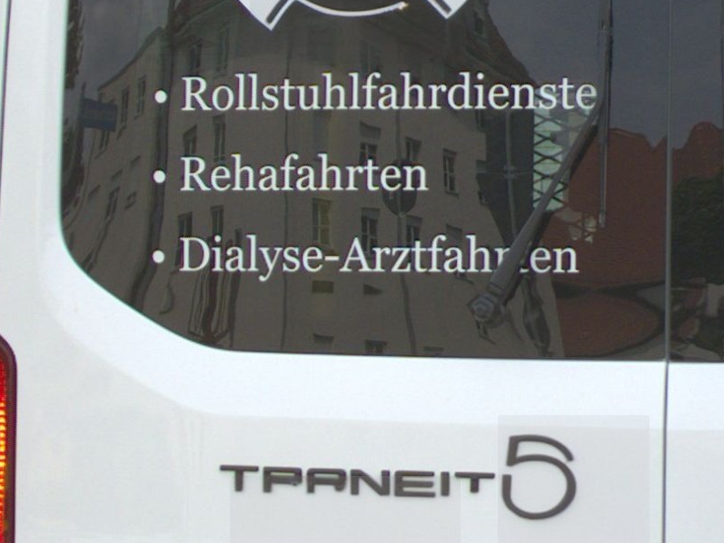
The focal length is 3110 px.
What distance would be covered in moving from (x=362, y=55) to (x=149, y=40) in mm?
1022

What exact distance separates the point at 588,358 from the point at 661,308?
11 centimetres

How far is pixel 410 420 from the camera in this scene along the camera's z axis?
12.8 feet

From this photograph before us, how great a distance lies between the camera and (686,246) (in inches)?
148

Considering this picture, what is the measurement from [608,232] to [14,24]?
2.75 ft

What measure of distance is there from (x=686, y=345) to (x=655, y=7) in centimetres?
44

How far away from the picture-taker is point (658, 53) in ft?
12.6

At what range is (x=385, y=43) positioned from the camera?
3902mm

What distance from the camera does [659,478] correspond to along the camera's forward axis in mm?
3811

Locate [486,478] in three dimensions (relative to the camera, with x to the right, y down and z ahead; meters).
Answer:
(0.15, 0.26, 3.85)

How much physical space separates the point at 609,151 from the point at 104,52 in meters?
0.67

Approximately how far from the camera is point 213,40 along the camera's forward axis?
3875mm

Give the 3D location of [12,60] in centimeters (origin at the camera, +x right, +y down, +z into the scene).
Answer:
(-45, -27, 407)

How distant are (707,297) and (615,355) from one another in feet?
0.55

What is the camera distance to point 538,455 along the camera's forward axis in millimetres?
3832

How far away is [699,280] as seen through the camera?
3.75m

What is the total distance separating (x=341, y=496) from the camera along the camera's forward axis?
3903 mm

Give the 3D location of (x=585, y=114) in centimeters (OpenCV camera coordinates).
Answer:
(28, -19, 383)
